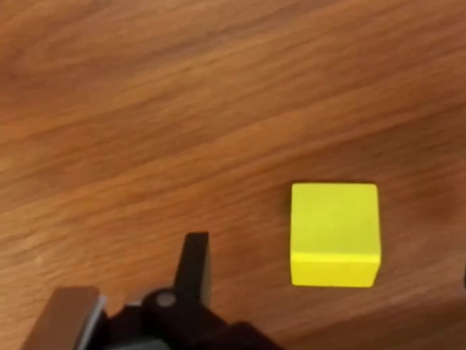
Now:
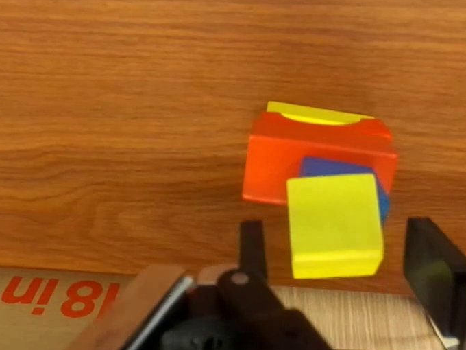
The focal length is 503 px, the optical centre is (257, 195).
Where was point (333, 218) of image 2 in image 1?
moved
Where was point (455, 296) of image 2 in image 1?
on the gripper
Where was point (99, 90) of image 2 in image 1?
out of view
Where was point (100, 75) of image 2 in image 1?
out of view
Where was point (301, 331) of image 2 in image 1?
on the gripper
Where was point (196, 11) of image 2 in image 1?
out of view
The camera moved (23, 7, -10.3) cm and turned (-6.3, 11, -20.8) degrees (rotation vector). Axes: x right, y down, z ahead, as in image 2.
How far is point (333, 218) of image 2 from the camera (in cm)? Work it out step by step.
Same point in image 1: it moved, so can't triangulate
Depth ≈ 17.1 cm
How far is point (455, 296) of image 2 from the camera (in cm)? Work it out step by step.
Same point in image 1: it moves with the camera, so can't triangulate
Depth ≈ 12.7 cm
